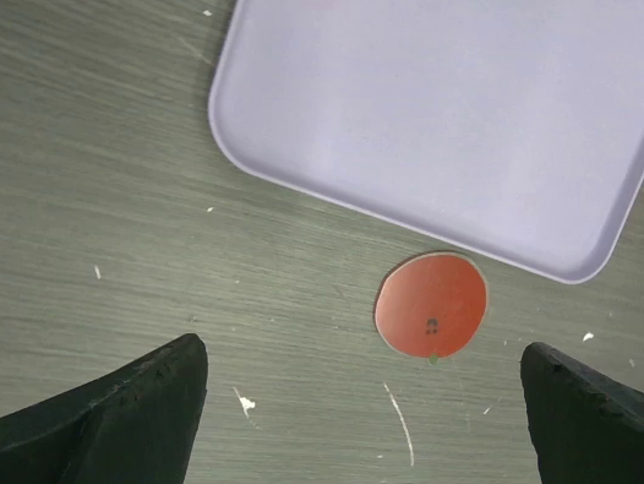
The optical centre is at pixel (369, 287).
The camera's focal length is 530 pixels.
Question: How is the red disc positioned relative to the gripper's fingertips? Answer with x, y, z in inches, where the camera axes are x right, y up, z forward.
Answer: (1.8, 0.4, 8.7)

